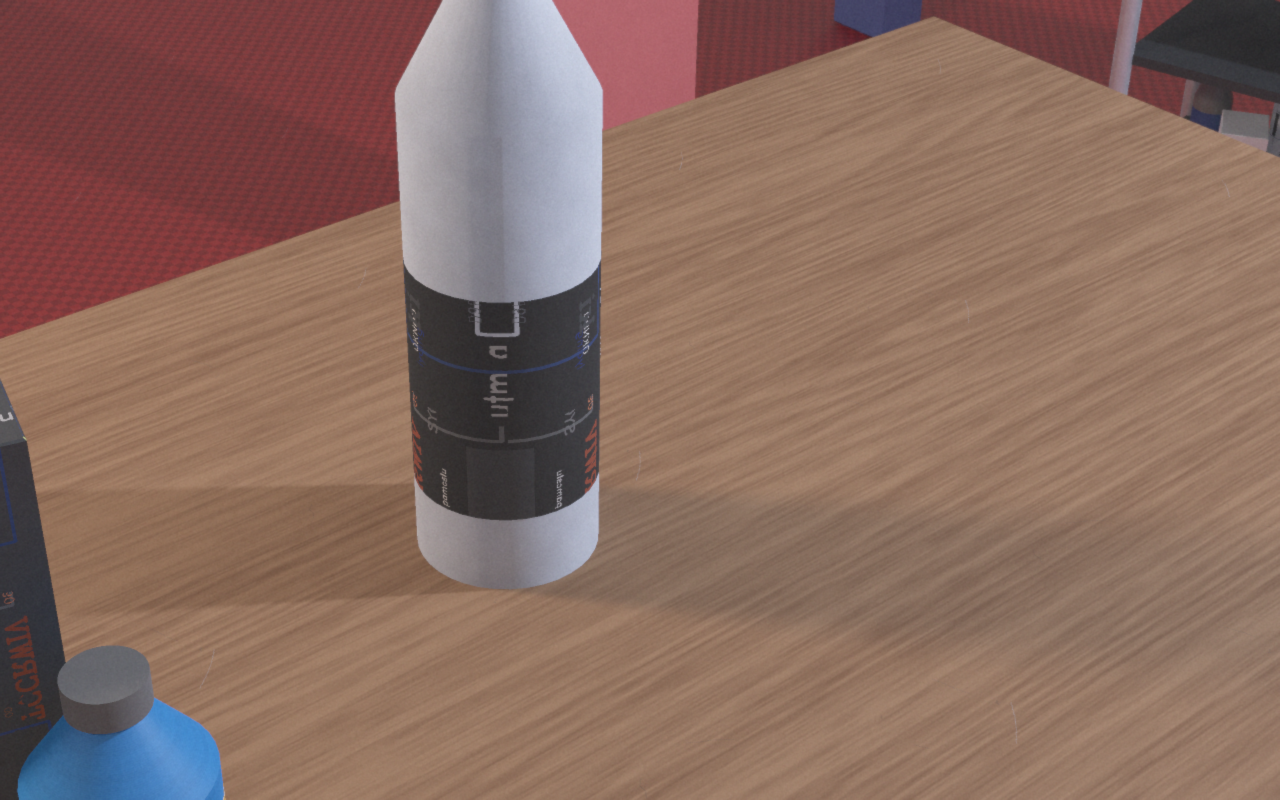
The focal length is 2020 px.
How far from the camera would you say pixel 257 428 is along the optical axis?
3.466 ft

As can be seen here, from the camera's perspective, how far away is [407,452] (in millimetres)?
1040

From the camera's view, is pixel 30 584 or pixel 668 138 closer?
pixel 30 584

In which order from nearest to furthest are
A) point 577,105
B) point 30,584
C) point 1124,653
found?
point 30,584
point 577,105
point 1124,653

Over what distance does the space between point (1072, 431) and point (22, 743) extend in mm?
571

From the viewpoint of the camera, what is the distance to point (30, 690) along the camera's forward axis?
731mm

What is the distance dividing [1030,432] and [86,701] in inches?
22.32

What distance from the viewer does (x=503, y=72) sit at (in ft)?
2.686

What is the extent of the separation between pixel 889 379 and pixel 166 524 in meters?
0.395

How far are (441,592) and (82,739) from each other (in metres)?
0.289

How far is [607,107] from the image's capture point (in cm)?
225.5

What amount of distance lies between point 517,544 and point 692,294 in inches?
11.59

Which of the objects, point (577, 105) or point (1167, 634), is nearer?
point (577, 105)

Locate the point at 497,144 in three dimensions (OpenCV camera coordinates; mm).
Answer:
(-58, -104, 823)

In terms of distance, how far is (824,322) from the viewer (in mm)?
1159

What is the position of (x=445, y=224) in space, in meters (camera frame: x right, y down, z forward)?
(-0.082, -0.074, 0.849)

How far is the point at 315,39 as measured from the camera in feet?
10.246

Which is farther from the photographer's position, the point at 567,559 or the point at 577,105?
the point at 567,559

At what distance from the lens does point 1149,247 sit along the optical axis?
124.3 centimetres

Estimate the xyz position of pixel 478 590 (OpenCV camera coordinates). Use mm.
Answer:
(-76, 89, 946)

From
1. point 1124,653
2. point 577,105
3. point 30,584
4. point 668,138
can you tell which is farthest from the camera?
point 668,138

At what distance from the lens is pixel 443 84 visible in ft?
2.705

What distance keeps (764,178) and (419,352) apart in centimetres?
46.8
